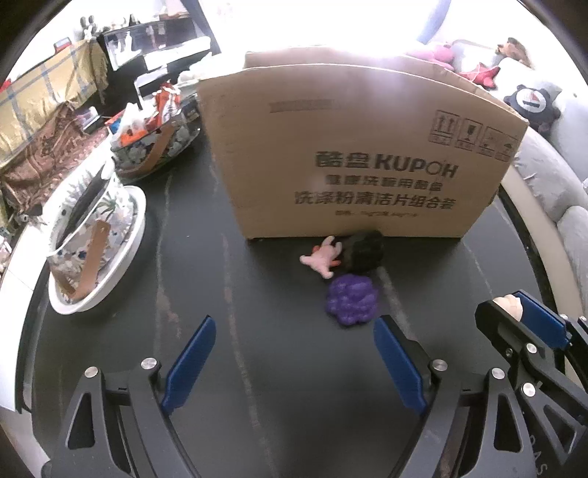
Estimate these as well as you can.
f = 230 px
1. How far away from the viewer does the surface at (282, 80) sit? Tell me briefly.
From the lens, the surface at (282, 80) is about 9.0 centimetres away.
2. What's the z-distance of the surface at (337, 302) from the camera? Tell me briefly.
Along the camera's viewing axis, the surface at (337, 302) is 15.9 centimetres out.
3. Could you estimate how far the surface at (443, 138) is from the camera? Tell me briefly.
The depth of the surface at (443, 138) is 10.6 centimetres.
